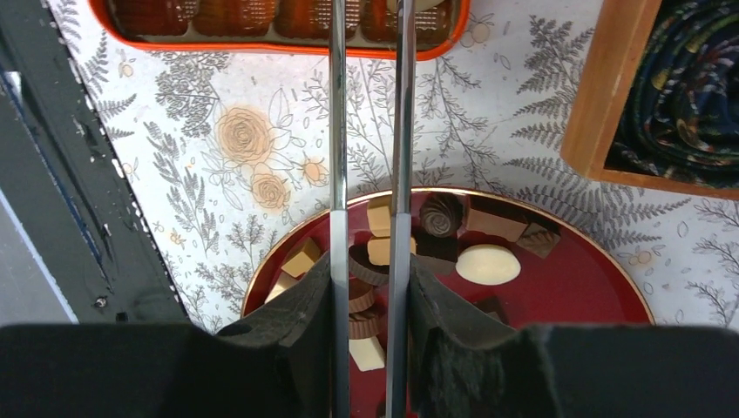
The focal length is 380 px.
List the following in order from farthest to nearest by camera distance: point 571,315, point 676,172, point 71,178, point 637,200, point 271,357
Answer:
point 71,178, point 571,315, point 637,200, point 676,172, point 271,357

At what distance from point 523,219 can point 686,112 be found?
93mm

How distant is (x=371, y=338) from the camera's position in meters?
0.282

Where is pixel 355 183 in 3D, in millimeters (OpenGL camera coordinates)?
(-12, 20, -257)

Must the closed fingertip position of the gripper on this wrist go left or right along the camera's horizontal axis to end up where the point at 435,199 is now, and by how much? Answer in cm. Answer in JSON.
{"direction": "right", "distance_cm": 4.0}

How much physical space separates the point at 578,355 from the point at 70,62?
342 mm

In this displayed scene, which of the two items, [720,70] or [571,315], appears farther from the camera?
[571,315]

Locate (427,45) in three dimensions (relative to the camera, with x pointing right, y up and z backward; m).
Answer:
(0.026, 0.080, -0.180)

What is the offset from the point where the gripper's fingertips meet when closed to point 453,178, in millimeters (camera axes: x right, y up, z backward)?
(53, 41, -95)

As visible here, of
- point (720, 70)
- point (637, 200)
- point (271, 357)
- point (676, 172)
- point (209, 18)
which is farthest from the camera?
point (637, 200)

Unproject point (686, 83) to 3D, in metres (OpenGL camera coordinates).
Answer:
(0.131, 0.054, -0.156)

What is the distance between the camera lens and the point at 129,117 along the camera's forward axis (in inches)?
10.55

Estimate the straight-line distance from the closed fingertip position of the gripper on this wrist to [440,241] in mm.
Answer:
106

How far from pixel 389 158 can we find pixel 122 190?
0.698ft

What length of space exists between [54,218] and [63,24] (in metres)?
0.157

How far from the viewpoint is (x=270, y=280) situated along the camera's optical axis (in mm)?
287

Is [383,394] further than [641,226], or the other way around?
[383,394]

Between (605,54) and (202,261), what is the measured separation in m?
0.306

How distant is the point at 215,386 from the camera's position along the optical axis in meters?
0.039

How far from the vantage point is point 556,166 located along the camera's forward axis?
0.757 ft

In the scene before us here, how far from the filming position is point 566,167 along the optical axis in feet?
0.754

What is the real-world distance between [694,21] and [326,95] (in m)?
0.182

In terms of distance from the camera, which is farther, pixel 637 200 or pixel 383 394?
pixel 383 394

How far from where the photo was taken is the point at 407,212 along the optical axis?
111 mm

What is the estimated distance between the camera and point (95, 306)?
34.0 cm

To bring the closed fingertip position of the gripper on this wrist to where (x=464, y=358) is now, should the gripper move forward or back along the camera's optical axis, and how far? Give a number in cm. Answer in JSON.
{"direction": "back", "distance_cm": 10.5}

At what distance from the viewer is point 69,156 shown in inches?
11.37
